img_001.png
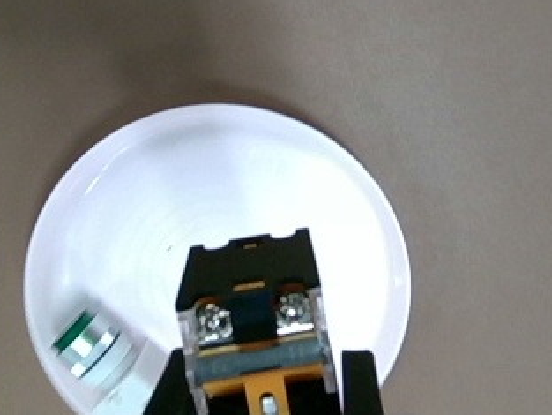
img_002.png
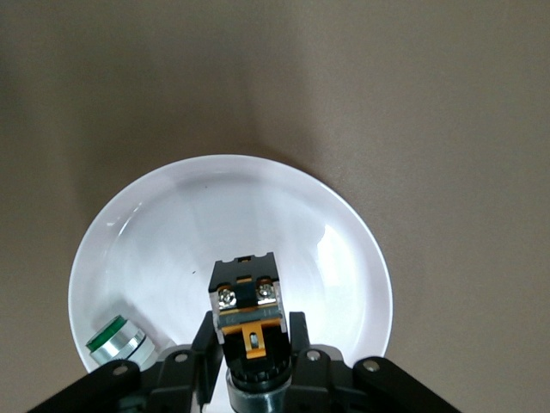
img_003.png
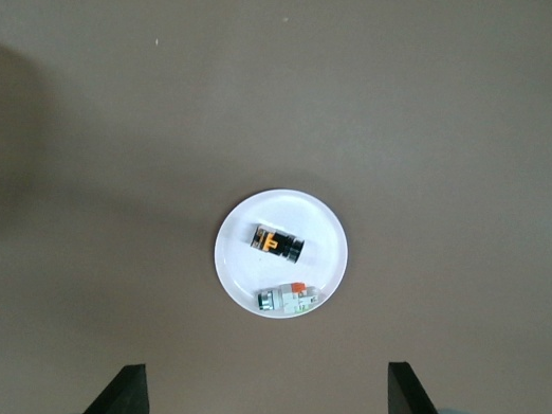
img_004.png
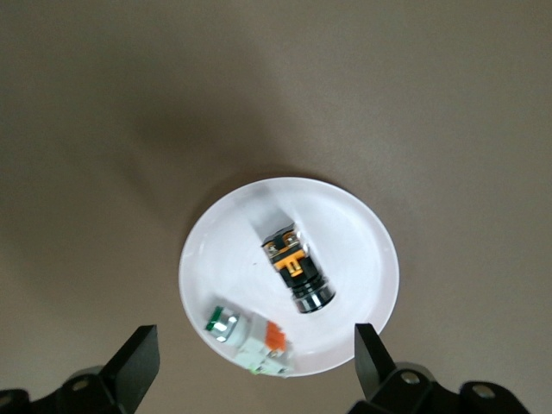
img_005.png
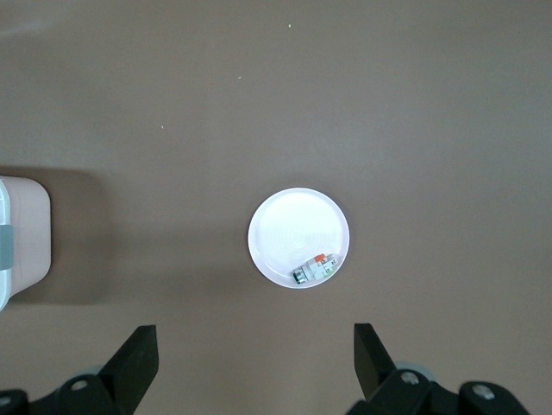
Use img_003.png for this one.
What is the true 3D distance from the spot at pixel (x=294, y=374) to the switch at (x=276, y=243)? 22.0 centimeters
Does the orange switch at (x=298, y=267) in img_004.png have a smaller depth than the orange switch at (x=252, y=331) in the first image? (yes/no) no
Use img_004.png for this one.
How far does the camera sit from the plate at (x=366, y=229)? 28.1 centimeters
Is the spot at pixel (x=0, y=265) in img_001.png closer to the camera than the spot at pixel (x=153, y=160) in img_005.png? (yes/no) yes
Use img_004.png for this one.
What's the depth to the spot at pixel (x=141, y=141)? 27.4 centimeters
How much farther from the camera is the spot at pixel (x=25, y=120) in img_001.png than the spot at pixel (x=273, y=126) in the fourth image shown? 6.5 centimeters
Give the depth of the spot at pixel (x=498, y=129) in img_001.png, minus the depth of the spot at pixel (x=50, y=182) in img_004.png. 5.0 centimeters
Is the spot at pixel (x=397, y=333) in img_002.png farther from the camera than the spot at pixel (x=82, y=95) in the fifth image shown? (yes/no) no
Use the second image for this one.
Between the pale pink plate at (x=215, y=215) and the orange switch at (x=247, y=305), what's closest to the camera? the orange switch
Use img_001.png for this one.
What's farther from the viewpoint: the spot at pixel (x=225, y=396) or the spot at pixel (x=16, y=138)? the spot at pixel (x=16, y=138)
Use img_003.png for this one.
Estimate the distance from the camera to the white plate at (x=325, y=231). 57.9 centimeters
